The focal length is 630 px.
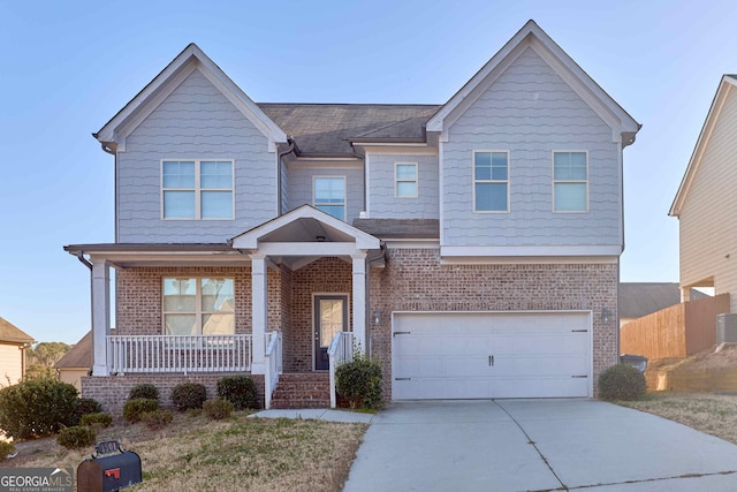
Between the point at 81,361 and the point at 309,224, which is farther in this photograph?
the point at 81,361

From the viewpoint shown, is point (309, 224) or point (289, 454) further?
point (309, 224)

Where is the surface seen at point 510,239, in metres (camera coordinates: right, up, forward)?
(3.22, 0.16, 14.26)

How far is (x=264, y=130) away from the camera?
1503 centimetres

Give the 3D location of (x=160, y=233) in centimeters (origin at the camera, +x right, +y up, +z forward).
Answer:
(-489, 30, 1482)

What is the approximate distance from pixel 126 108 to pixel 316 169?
15.7 ft

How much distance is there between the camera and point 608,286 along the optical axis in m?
14.5

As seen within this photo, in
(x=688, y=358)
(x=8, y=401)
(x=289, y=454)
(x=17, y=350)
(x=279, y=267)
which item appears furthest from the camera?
(x=17, y=350)

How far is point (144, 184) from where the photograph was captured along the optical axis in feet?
48.9

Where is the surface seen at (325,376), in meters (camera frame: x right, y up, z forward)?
(-0.91, -2.75, 13.32)

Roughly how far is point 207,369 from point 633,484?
946 cm

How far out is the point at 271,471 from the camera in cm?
770

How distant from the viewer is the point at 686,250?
23.5 m

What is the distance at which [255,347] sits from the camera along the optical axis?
13406 millimetres

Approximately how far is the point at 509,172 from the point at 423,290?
3.35 meters

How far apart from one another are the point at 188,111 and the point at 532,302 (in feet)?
30.5

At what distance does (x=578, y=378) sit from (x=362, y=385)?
212 inches

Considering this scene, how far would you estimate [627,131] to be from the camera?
561 inches

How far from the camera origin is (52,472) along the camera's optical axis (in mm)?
7555

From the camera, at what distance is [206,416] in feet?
38.8

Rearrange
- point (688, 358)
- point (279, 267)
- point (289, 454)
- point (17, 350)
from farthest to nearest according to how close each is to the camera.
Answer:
point (17, 350) > point (688, 358) > point (279, 267) > point (289, 454)

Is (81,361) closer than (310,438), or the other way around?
(310,438)

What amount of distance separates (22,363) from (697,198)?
98.7 feet
